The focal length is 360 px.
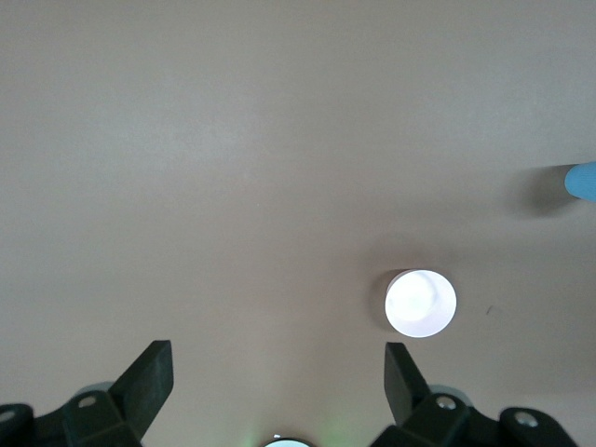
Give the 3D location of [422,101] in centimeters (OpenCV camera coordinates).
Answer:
(19.7, -20.5, 58.2)

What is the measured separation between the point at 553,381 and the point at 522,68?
0.556 meters

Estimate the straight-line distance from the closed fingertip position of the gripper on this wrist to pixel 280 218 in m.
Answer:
0.462

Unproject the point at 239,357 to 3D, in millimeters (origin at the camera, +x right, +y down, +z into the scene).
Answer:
(-112, 239, 663)

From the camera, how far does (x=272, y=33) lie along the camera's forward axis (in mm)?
569

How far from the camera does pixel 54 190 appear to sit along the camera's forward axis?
61.7 cm

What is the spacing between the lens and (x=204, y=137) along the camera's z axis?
59.8cm

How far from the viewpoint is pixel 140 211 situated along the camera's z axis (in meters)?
0.621

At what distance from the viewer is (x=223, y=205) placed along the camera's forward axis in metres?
0.616

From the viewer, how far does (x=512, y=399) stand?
0.667 m

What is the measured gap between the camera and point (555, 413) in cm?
67.0

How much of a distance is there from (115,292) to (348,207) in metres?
0.444

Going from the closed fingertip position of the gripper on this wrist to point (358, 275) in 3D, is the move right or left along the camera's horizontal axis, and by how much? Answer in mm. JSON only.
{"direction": "right", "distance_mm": 112}

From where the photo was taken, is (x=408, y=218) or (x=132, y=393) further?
(x=408, y=218)

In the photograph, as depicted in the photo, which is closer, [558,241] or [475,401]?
[558,241]

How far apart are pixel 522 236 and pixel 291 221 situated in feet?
1.311

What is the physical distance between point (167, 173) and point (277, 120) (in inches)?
8.16

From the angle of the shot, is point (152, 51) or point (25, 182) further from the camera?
point (25, 182)

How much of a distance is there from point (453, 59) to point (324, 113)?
22.2 cm

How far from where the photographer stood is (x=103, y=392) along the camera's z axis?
0.356 ft

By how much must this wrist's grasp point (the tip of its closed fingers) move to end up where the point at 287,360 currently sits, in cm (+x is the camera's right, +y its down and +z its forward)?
(-1.5, 18.3, 49.8)

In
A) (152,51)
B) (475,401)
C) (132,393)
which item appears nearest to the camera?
(132,393)

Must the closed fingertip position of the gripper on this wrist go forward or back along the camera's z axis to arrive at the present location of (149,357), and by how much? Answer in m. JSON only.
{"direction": "back", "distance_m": 0.032}

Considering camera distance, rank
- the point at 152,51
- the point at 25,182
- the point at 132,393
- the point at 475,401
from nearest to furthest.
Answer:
the point at 132,393, the point at 152,51, the point at 25,182, the point at 475,401

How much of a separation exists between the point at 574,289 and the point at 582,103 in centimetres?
31.4

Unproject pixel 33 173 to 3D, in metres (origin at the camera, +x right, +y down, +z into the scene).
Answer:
(-0.459, -0.092, 0.613)

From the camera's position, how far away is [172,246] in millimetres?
630
